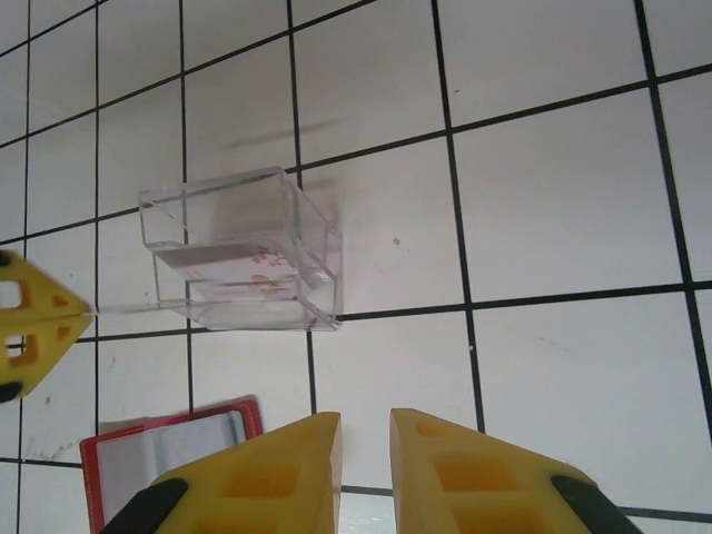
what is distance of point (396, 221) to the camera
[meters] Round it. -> 0.26 meters
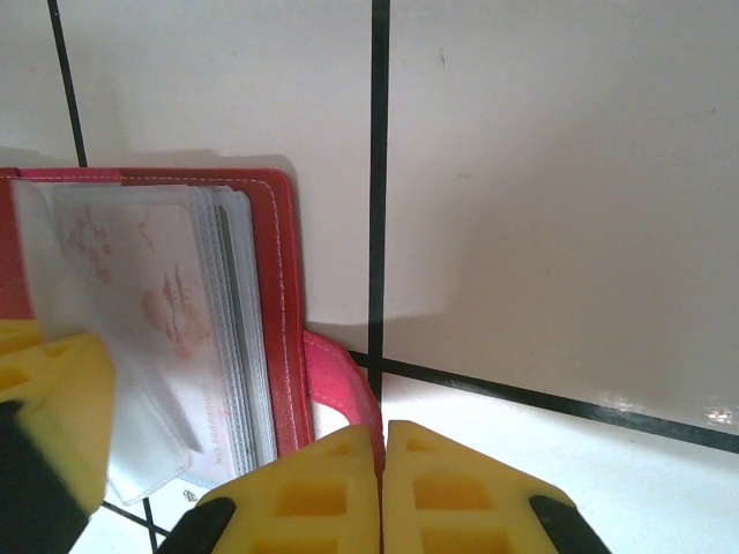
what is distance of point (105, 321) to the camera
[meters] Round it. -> 0.13 meters
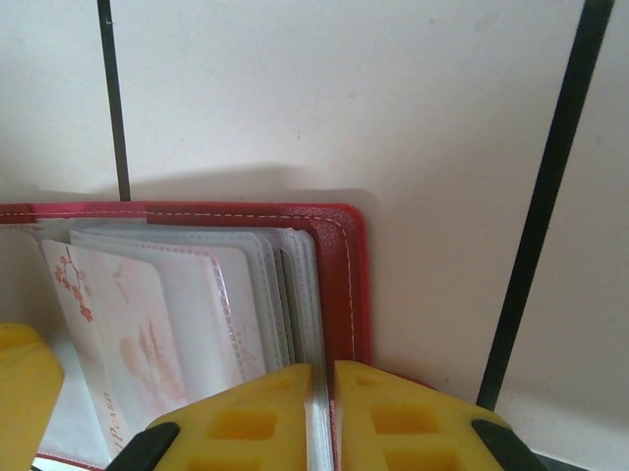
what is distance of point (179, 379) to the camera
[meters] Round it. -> 0.10 meters
